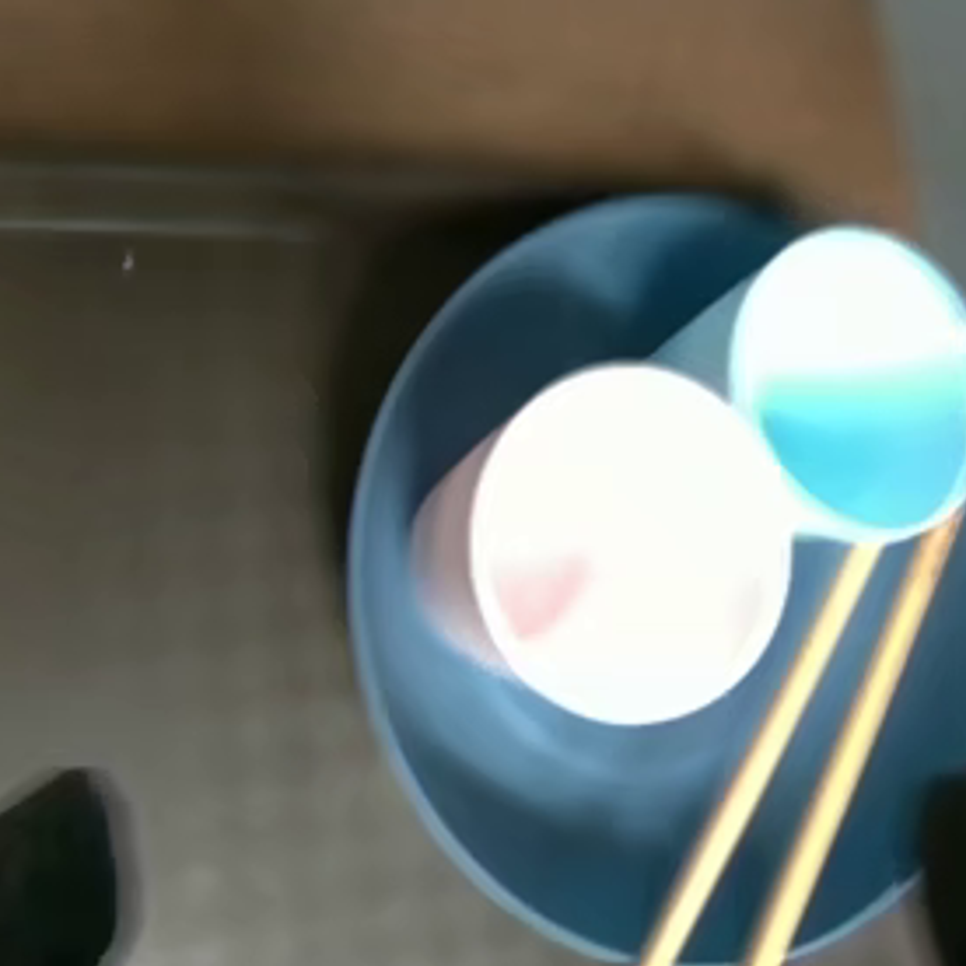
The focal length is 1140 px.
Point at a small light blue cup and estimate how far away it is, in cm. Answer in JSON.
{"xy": [838, 348], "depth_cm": 31.7}
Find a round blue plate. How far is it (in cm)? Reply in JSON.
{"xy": [558, 796], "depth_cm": 31.8}
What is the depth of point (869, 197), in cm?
40.5
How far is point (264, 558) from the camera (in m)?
0.304
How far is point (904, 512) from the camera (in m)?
0.276
